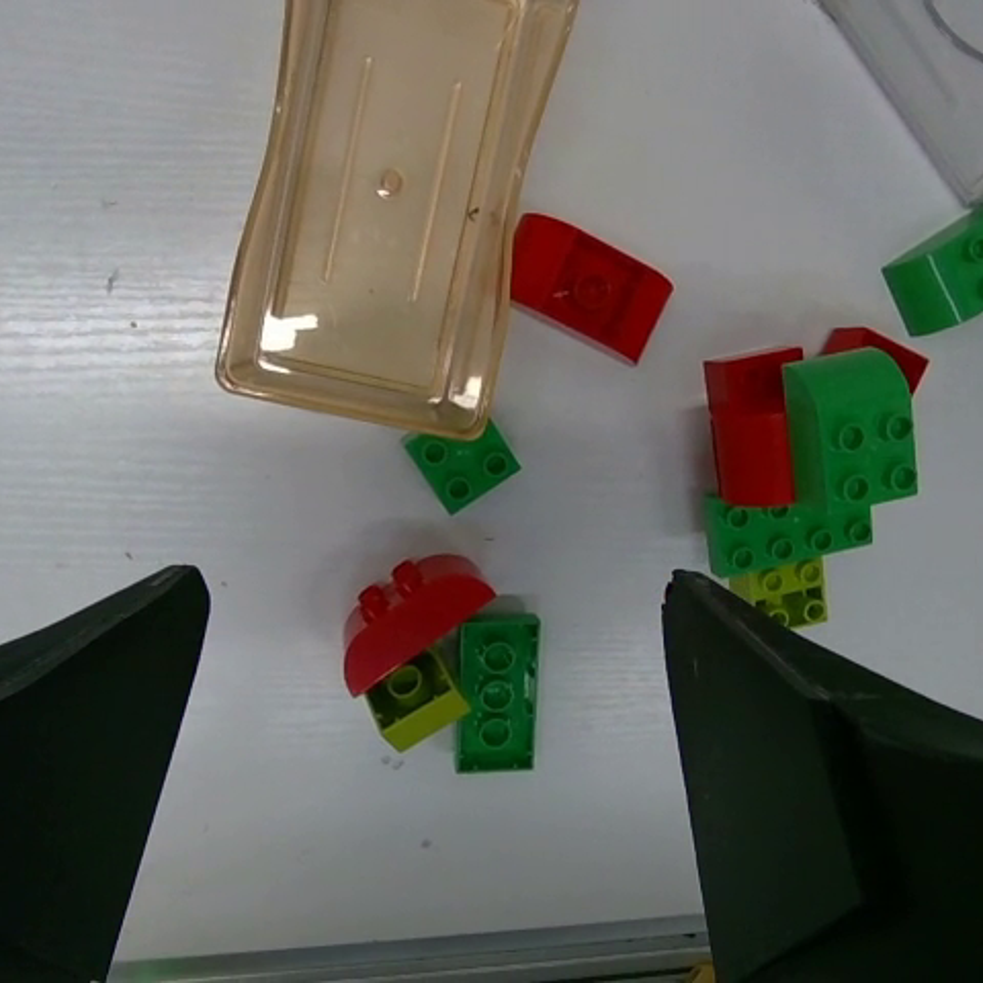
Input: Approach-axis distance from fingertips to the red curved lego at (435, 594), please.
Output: Estimated 73 millimeters.
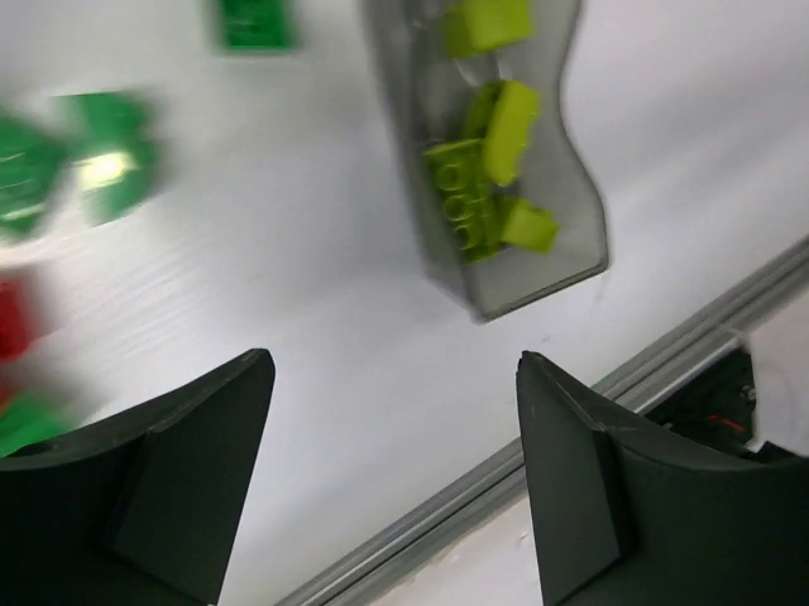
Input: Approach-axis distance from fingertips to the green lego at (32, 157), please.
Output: Estimated 82 millimeters.
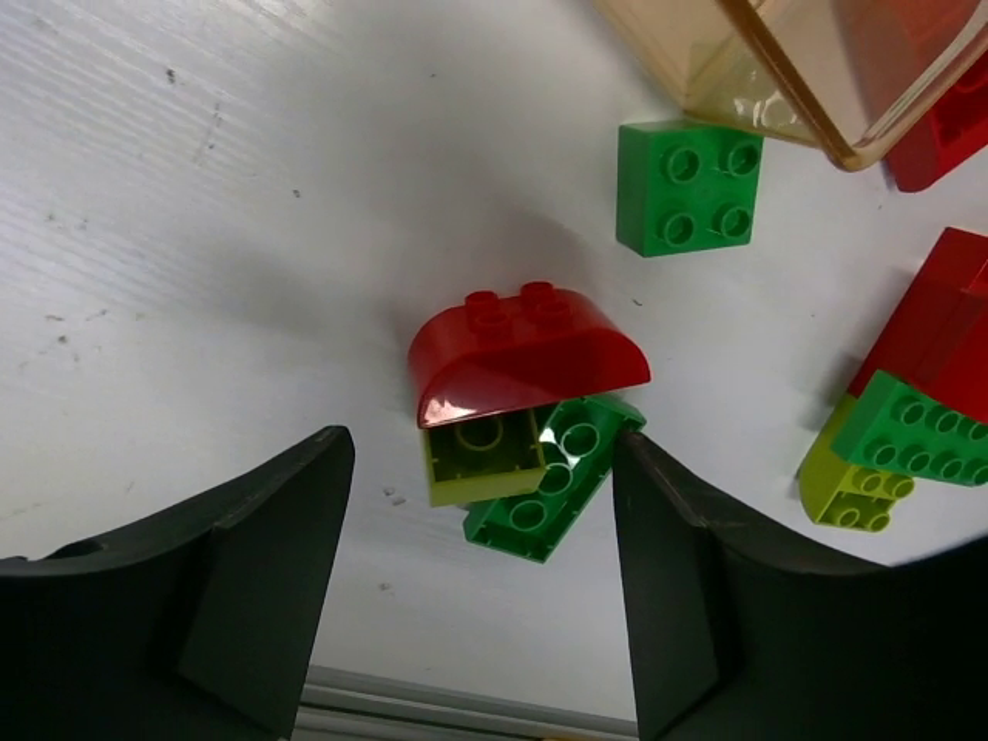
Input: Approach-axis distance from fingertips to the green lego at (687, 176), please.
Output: Estimated 52 millimeters.
